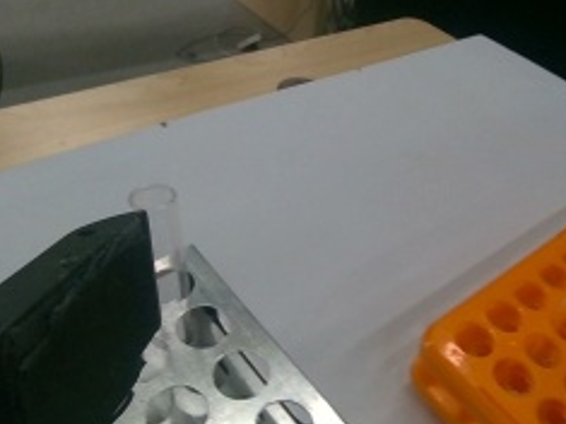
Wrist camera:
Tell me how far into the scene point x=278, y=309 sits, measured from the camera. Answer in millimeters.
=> approx. 287 millimeters
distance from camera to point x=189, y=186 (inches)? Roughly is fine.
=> approx. 14 inches
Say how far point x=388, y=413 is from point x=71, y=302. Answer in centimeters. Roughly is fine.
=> approx. 21 centimeters
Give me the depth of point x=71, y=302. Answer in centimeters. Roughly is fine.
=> approx. 7 centimeters
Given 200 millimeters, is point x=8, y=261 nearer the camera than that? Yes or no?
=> no
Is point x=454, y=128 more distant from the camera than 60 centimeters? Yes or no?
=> no
